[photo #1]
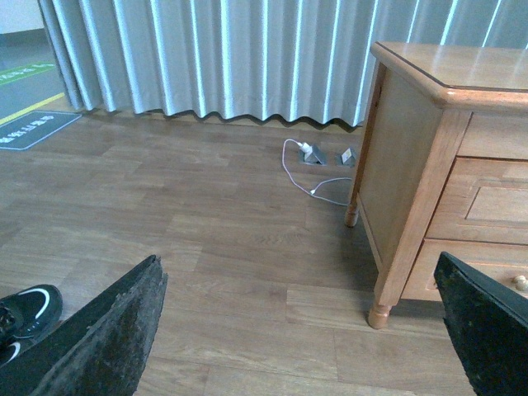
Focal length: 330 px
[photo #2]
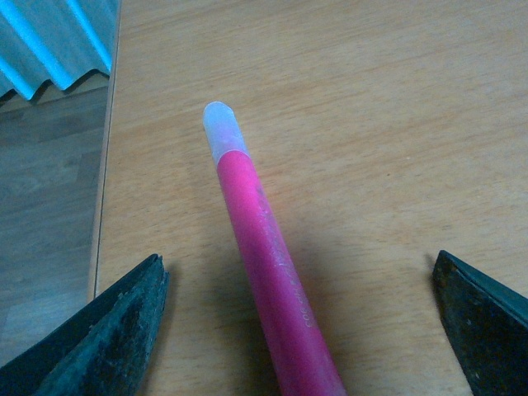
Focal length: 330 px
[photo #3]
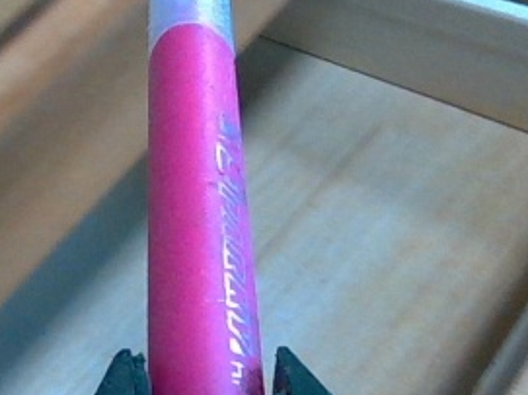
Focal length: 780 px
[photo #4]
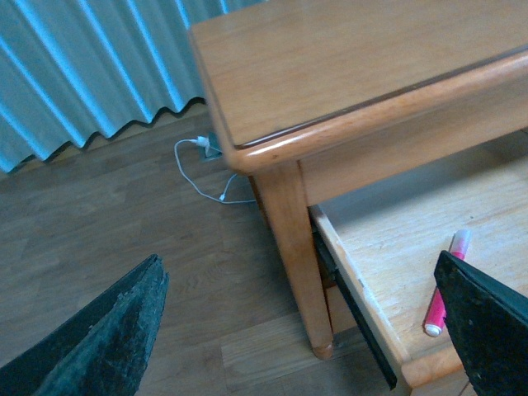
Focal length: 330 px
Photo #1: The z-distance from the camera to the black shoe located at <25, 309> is sixty-seven centimetres.
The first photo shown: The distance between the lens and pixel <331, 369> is sixty-four centimetres.
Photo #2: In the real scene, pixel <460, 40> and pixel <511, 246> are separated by thirteen centimetres, point to point.
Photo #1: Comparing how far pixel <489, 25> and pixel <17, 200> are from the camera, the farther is pixel <489, 25>.
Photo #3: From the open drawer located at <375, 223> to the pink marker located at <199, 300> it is thirty-one centimetres.
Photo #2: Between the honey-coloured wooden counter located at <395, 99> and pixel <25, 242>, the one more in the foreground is the honey-coloured wooden counter located at <395, 99>.
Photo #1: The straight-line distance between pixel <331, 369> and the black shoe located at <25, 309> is sixty-three centimetres.
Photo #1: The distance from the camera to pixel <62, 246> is ninety-three centimetres.
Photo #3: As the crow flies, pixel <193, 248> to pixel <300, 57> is thirty-eight centimetres.
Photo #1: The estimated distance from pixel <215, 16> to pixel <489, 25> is one hundred seventeen centimetres.
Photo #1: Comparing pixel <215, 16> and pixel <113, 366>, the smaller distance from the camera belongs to pixel <113, 366>.
